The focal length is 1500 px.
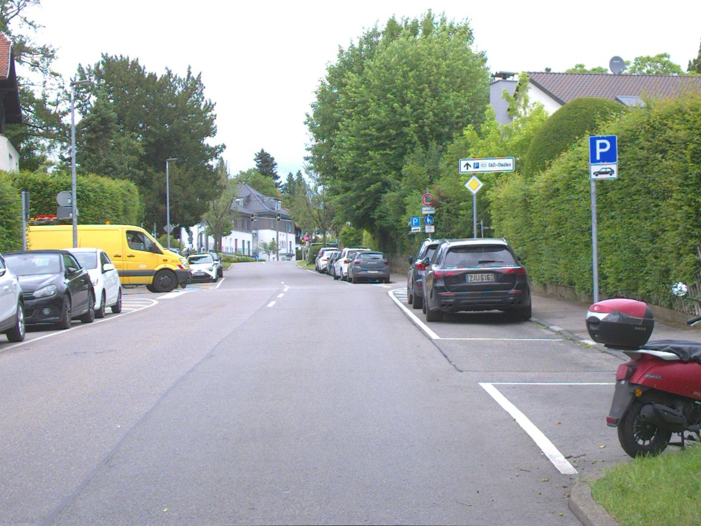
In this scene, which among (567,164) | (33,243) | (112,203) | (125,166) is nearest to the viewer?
(567,164)

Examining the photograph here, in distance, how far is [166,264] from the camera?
50.2 metres

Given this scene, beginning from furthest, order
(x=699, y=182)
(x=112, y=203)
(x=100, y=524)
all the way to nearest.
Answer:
(x=112, y=203), (x=699, y=182), (x=100, y=524)

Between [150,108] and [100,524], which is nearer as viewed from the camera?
[100,524]

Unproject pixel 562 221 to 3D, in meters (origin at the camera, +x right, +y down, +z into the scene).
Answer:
(4.74, -0.91, 33.52)

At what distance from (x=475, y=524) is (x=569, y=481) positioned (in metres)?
1.63

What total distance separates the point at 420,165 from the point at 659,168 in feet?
175

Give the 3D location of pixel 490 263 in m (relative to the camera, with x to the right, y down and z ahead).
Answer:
(2.46, 0.00, 26.42)

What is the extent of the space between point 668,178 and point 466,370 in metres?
7.59

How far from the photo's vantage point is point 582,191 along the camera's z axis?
101 feet

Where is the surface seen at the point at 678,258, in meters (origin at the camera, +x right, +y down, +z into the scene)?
(5.12, -0.07, 23.45)

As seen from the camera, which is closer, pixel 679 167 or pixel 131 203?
pixel 679 167

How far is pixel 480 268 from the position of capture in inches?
1043

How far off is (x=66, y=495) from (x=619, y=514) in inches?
127

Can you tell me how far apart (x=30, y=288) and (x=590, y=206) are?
40.9 feet

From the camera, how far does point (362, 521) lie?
8360 mm

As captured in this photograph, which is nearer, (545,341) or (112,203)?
(545,341)

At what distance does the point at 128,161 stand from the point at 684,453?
6756 cm

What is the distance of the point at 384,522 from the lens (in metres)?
8.31

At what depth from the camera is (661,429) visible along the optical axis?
10.2 m

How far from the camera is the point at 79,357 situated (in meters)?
19.0

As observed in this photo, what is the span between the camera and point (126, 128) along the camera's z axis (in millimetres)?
76166

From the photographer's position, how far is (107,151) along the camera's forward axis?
249 feet
